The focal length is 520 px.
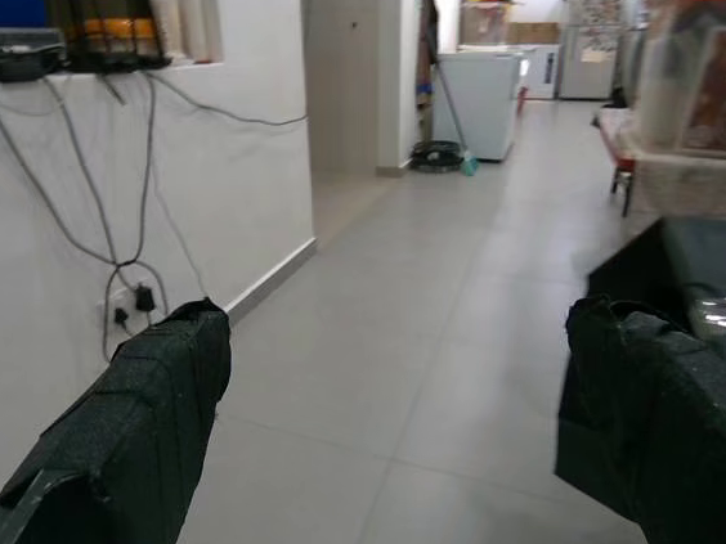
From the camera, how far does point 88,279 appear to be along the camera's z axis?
1.134m

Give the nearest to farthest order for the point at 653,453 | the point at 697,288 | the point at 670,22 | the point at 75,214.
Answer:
the point at 653,453 → the point at 697,288 → the point at 670,22 → the point at 75,214

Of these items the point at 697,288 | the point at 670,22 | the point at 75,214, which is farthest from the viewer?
the point at 75,214

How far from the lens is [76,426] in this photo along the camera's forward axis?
2.56 inches

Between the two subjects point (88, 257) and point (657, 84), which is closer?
point (657, 84)

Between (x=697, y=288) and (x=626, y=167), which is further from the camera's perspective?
(x=626, y=167)

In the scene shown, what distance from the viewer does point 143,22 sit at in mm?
1236

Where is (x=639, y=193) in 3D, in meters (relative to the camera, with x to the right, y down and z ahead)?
(0.442, -0.126, 0.839)

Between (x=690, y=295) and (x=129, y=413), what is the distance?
45.4 cm

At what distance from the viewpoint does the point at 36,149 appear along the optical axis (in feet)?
3.188

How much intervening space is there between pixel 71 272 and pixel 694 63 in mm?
1197

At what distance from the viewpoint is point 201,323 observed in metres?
0.092

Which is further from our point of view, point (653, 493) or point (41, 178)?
point (41, 178)

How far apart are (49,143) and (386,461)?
956mm

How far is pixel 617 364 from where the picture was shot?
88 mm

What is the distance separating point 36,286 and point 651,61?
121.4 cm

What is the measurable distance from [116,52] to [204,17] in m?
0.378

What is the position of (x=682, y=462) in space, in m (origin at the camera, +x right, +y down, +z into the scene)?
(0.044, 0.026, 0.072)

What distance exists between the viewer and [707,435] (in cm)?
6.8

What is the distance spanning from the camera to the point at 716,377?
73 millimetres

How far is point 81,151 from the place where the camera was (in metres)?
1.060

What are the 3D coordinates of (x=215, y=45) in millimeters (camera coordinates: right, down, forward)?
(-406, -624, 1419)
